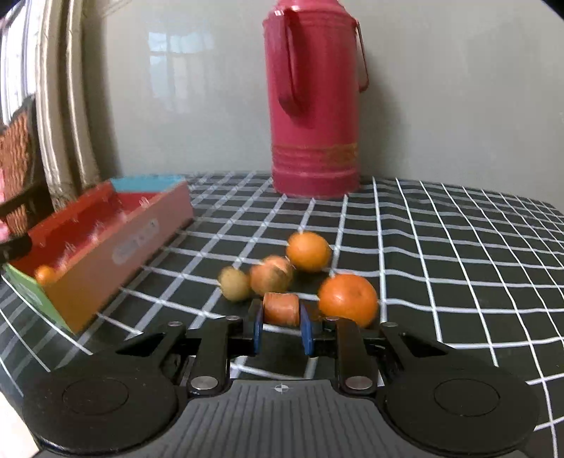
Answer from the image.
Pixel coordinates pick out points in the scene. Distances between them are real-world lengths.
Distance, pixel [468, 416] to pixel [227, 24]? 638 mm.
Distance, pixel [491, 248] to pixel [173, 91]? 682 mm.
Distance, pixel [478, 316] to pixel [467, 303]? 17 mm.
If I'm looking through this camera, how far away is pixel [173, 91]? 508 mm.
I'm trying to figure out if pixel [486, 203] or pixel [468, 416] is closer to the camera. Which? Pixel [468, 416].
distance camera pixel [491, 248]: 247 mm.
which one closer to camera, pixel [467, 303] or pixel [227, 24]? Pixel [467, 303].
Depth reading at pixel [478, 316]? 170 mm.
